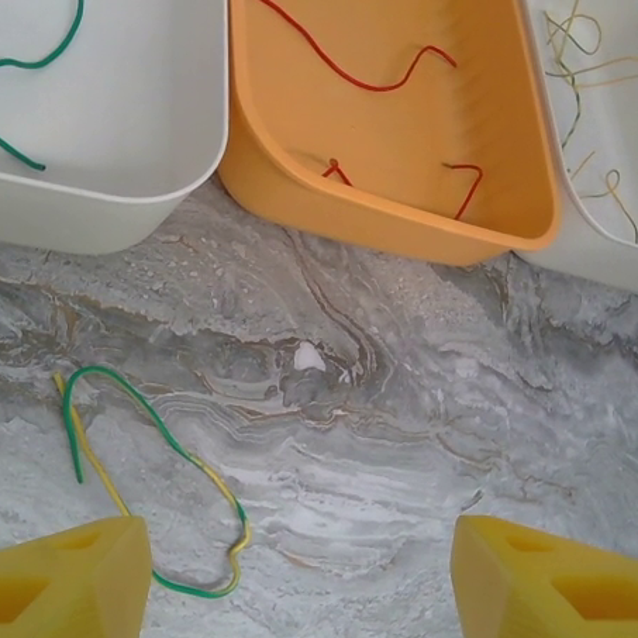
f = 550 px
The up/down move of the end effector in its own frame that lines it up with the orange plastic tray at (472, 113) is 1.8 in up.
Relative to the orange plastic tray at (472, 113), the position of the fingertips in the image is lower.
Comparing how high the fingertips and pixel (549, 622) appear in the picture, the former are higher.
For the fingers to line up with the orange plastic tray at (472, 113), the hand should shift 5.5 in right.
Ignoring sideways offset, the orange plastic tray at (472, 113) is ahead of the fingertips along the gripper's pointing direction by 16.2 in.
